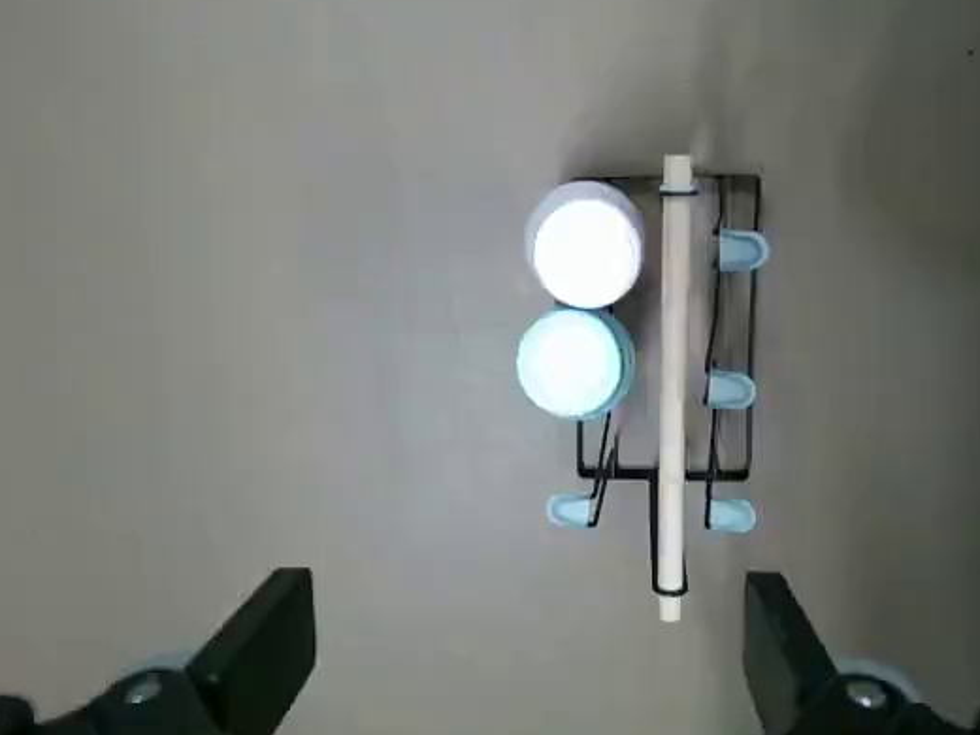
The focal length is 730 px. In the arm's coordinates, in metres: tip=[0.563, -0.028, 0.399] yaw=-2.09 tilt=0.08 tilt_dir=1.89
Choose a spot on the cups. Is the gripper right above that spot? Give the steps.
Cups: pixel (573, 366)
Going straight down, the gripper lands at: (589, 354)
Offset right in the image ≈ -0.009 m
Offset up in the image ≈ -0.007 m
Image right, in the arm's axes = (cos(yaw), sin(yaw)) = (cos(-2.09), sin(-2.09)) = (-0.496, -0.868)
Image up, in the arm's axes = (-sin(yaw), cos(yaw)) = (0.868, -0.496)
Move = offset right · image right + offset up · image up = -0.009 · (-0.496, -0.868) + (-0.007) · (0.868, -0.496) = (-0.002, 0.011) m
New position = tip + move = (0.563, -0.028) + (-0.002, 0.011) = (0.561, -0.017) m
Distance to move = √((-0.002)² + 0.011²) = 0.011 m
Lined up (within 0.02 m)? 0.011 < 0.02, so yes
